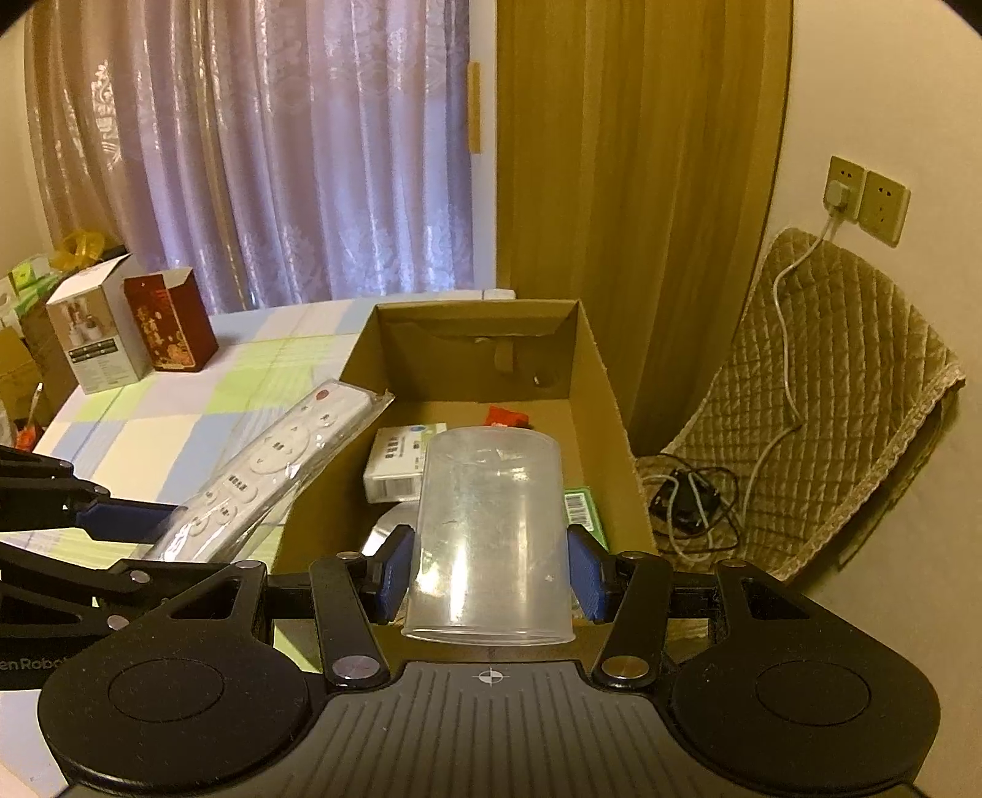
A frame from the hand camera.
Would carrying the cardboard box @ (448, 361) to the translucent plastic cup move it farther from the camera or closer to the camera?
Answer: closer
Does the translucent plastic cup span less than 85 mm in width? Answer yes or no.
Answer: Yes.
The cardboard box @ (448, 361) doesn't move. Which direction in the frame, up or down, does the translucent plastic cup have to travel to reach it?
Answer: up
